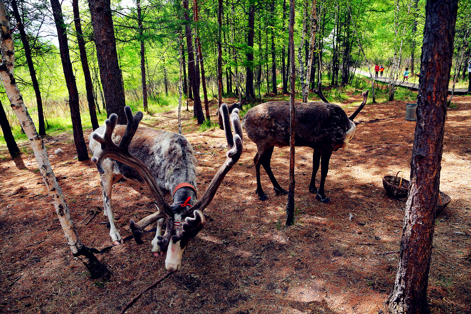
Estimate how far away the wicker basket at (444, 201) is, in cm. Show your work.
Edges: (442, 191), (437, 215)
Real size ≈ 41.0 cm
Size in pixels = √((442 − 437)² + (215 − 191)²) = 25 px
Focal length ≈ 240 px
Depth = focal length × real size ÷ size in pixels = 240 × 41.0 ÷ 25 = 393.6 cm
